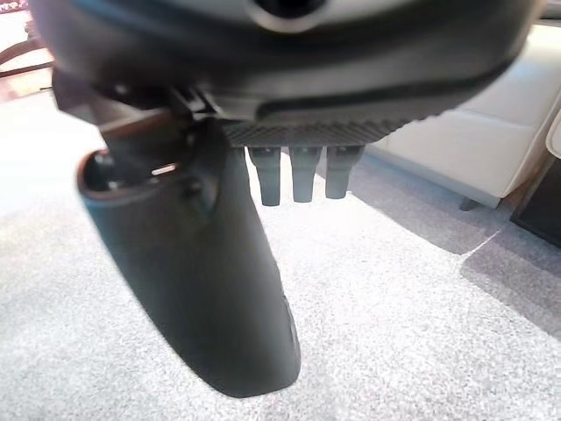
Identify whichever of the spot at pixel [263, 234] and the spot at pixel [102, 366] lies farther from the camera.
It would be the spot at pixel [102, 366].
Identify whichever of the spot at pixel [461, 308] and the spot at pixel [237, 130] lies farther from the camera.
It would be the spot at pixel [461, 308].
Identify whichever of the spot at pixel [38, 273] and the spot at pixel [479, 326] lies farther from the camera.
It would be the spot at pixel [38, 273].
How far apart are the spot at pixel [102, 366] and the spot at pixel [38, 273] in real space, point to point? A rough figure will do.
Close to 340 mm.
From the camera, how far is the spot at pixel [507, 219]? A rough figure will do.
About 606 mm from the camera.
